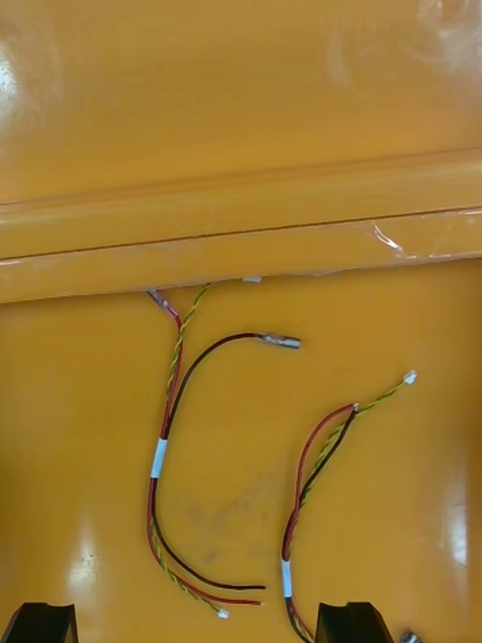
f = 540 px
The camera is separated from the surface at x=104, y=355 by 25.8 cm.
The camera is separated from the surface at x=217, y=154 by 23.8 cm.
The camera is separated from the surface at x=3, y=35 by 22.4 cm.
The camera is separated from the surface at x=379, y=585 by 29.2 cm.
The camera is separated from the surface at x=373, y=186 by 18.0 cm.
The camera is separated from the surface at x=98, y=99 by 23.1 cm.
